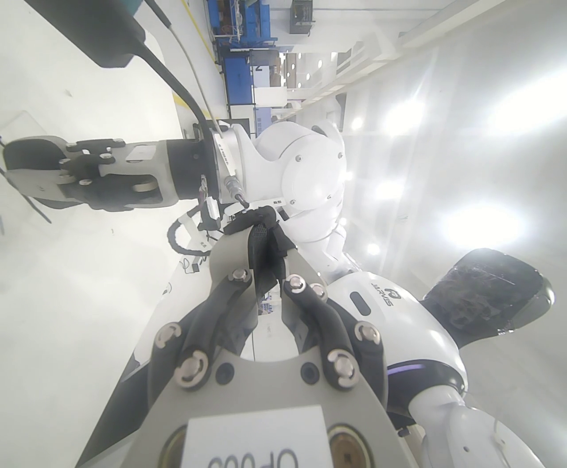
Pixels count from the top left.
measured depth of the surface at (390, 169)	444.7 centimetres.
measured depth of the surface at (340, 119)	563.3 centimetres.
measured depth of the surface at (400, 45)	375.1 centimetres.
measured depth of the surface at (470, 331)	46.1 centimetres.
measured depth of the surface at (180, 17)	269.3 centimetres.
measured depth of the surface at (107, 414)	47.5 centimetres.
